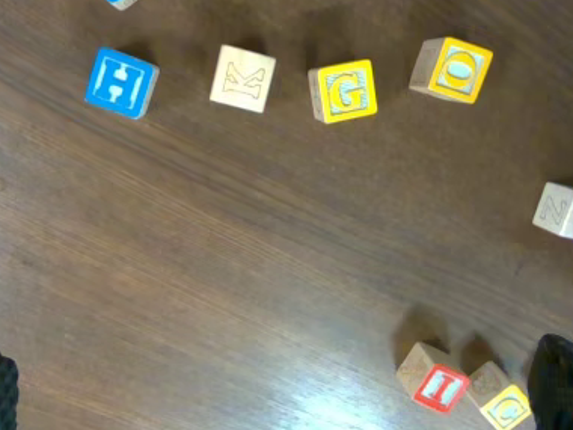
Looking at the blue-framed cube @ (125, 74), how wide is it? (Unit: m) Approx. 0.032 m.
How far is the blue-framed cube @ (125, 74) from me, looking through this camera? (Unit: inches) Approx. 10.2 in.
